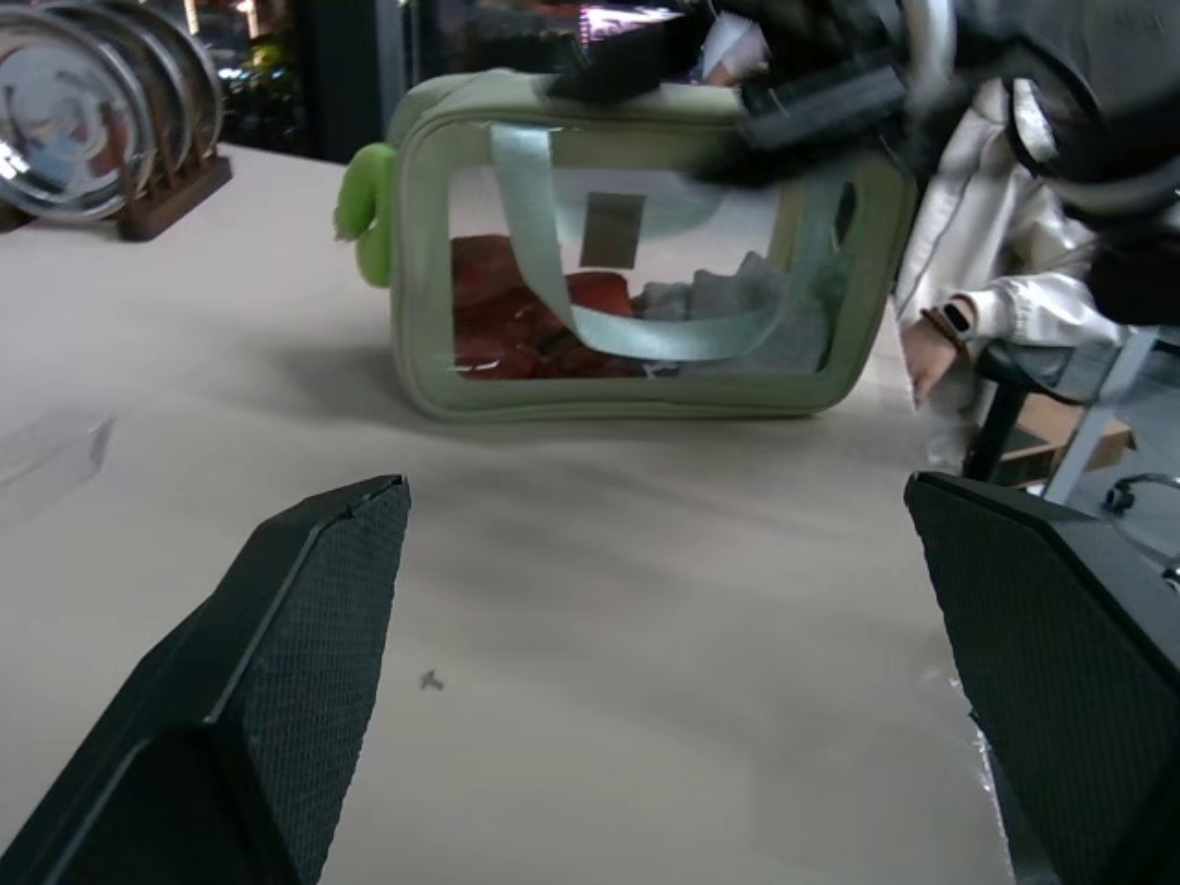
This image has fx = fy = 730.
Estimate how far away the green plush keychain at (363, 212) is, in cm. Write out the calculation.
True span ≈ 6.2 cm
Edges: (360, 271), (367, 145)
Apparent span = √((367 − 360)² + (271 − 145)²) = 126 px
Distance = focal length × true span ÷ apparent span = 730 × 6.2 ÷ 126 = 35.9 cm
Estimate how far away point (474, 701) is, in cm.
23.6
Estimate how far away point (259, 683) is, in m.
0.060
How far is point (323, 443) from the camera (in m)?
0.351
